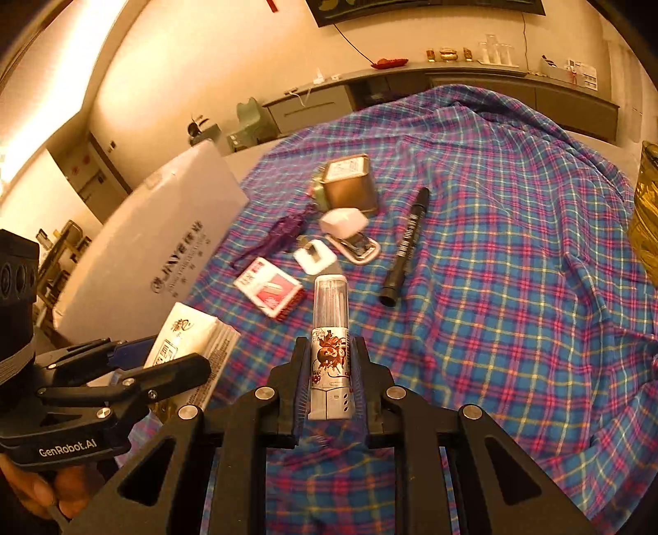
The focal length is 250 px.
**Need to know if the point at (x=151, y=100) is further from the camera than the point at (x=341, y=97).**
yes

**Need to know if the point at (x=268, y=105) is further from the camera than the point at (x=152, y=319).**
yes

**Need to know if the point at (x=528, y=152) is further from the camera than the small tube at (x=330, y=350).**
yes

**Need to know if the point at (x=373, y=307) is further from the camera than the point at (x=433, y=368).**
yes

